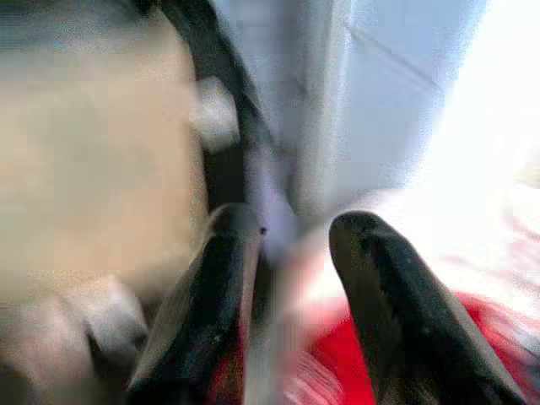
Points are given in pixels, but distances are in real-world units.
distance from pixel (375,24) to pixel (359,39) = 2.3 centimetres
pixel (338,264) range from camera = 9.9 centimetres
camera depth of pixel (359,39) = 34.9 centimetres
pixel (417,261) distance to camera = 7.2 centimetres
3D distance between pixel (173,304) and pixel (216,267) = 1.0 centimetres
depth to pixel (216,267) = 6.6 centimetres
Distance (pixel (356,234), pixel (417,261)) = 1.7 centimetres
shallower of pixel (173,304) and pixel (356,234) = pixel (173,304)
